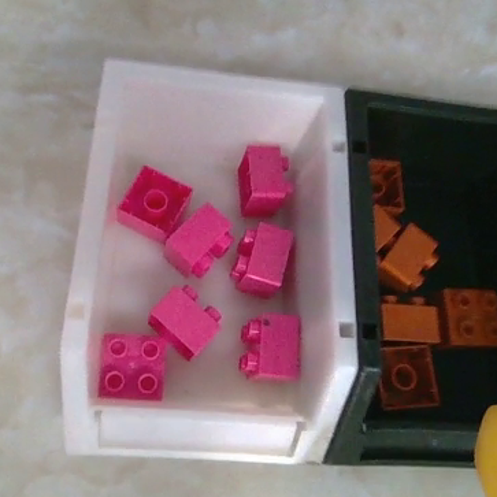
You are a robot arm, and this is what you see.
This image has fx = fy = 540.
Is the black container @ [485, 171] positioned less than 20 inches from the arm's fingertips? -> Yes.
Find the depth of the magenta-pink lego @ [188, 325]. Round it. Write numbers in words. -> Ten inches.
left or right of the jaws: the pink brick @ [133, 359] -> Left.
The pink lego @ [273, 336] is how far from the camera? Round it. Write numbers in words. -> Eleven inches.
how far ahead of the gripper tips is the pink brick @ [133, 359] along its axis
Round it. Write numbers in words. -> Six inches.
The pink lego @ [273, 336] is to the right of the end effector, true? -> Yes.
